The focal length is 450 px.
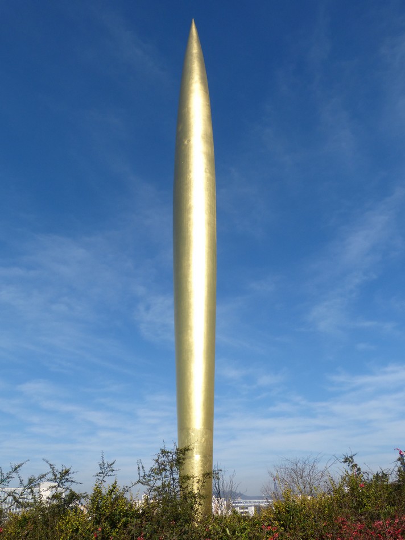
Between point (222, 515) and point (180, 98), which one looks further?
point (180, 98)

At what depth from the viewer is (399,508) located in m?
16.8

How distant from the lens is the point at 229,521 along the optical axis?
1335 centimetres

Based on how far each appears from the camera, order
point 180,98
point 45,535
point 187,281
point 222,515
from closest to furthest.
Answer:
point 45,535, point 222,515, point 187,281, point 180,98

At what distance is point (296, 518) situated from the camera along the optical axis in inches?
564

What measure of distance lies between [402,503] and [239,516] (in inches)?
260

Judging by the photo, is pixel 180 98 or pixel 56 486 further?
pixel 180 98

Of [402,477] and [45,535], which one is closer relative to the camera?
[45,535]

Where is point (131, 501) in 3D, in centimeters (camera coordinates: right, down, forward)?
(-208, 676, 1327)

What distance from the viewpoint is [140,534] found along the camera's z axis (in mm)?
12133

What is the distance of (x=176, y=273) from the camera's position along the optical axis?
19.0m

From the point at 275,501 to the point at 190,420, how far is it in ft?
13.4

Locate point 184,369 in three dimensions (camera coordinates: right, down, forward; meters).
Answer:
(-0.72, 3.87, 17.73)

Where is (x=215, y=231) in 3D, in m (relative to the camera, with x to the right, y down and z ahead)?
(0.56, -1.69, 20.02)

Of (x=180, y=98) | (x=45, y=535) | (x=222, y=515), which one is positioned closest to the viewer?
(x=45, y=535)

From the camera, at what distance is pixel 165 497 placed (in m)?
13.4

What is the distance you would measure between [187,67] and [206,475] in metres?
20.0

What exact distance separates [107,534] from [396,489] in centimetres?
1427

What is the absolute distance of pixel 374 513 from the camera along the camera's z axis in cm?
1588

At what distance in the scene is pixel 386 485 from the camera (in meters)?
19.1

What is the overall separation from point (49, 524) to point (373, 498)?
1142cm

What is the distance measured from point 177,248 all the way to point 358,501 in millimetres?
12070

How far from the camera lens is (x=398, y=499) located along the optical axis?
1830 centimetres
